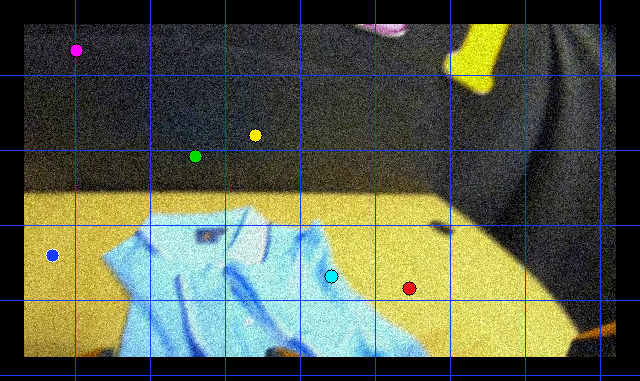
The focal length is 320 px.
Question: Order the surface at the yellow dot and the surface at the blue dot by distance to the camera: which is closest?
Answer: the surface at the blue dot

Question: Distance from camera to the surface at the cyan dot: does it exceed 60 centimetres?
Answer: no

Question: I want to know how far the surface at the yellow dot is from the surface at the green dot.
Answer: approx. 8.7 centimetres

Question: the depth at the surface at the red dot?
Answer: approx. 36.5 centimetres

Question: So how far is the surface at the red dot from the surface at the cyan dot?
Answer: approx. 11.7 centimetres

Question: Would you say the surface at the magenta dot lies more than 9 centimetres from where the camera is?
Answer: yes

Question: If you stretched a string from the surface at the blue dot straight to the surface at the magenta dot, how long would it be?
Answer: approx. 25.5 centimetres

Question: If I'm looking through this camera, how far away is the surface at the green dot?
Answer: approx. 38.6 centimetres

